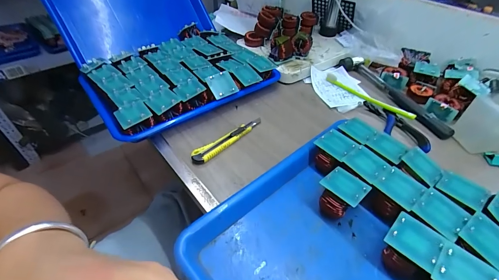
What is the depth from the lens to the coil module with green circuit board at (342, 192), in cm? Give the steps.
Edge pixels: (354, 175), (321, 213)
Real size across the view ~ 6.2 cm
Size in pixels = sqrt((354 - 321)**2 + (213 - 175)**2) = 50 px
Focal length ~ 260 px
Distance = focal length * real size / size in pixels = 260 * 6.2 / 50 = 32.2 cm
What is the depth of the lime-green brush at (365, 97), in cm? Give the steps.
Edge pixels: (326, 76), (414, 119)
Real size across the view ~ 19.1 cm
Size in pixels = sqrt((414 - 326)**2 + (119 - 76)**2) = 98 px
Distance = focal length * real size / size in pixels = 260 * 19.1 / 98 = 50.7 cm
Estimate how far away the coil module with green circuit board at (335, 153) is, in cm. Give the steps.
Edge pixels: (316, 168), (349, 138)
Real size across the view ~ 6.4 cm
Size in pixels = sqrt((349 - 316)**2 + (168 - 138)**2) = 45 px
Distance = focal length * real size / size in pixels = 260 * 6.4 / 45 = 37.0 cm
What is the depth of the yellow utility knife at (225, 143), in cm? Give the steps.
Edge pixels: (191, 158), (260, 121)
Real size across the view ~ 12.7 cm
Size in pixels = sqrt((260 - 191)**2 + (158 - 121)**2) = 78 px
Distance = focal length * real size / size in pixels = 260 * 12.7 / 78 = 42.3 cm
